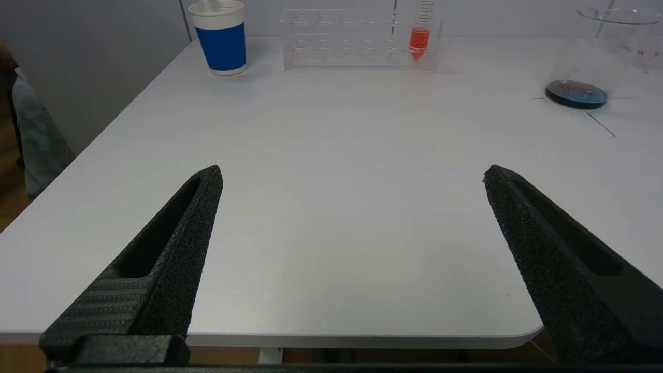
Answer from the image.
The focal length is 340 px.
1. Of the surface at (449, 213) and the red tube at (419, 41), which lies nearer to the camera?
the surface at (449, 213)
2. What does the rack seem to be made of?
Clear plastic
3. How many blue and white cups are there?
There is one blue and white cup.
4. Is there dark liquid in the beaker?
Yes, there is a little dark liquid at the bottom of the beaker.
